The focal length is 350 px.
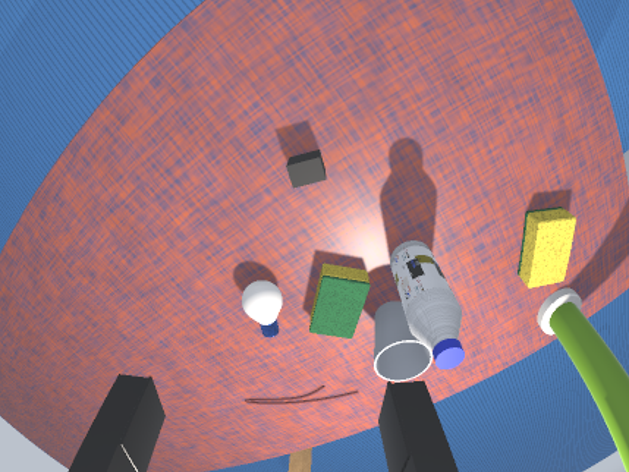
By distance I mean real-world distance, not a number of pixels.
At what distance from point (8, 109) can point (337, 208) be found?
1.63 m

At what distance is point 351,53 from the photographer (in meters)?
0.35

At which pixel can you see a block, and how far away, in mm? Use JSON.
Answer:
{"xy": [305, 169], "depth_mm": 372}

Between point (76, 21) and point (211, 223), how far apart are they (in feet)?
3.98

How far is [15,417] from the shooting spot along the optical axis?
2.615 feet

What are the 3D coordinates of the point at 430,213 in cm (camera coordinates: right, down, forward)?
(15.1, -3.0, 43.7)

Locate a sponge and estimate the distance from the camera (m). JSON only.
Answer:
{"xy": [339, 301], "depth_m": 0.456}

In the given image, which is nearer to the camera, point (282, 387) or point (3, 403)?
point (282, 387)

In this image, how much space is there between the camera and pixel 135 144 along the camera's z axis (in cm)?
40.0

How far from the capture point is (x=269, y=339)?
53.7 centimetres

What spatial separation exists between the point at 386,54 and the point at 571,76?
0.859ft

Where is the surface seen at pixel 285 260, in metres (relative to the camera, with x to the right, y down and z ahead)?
(-0.040, 0.033, 0.472)

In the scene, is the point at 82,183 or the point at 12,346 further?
the point at 12,346

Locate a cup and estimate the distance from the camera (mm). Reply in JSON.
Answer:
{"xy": [401, 355], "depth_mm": 473}

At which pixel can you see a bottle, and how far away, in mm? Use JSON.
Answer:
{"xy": [428, 302], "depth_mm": 337}

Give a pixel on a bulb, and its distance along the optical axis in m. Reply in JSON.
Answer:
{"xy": [263, 305], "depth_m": 0.441}

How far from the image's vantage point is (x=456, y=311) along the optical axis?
33.2 centimetres

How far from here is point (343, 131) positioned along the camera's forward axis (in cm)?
39.4

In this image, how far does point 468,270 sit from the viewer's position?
0.47 m

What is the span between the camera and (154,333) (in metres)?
0.54

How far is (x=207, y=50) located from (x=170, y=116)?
0.09 meters

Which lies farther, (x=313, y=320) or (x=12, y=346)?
(x=12, y=346)
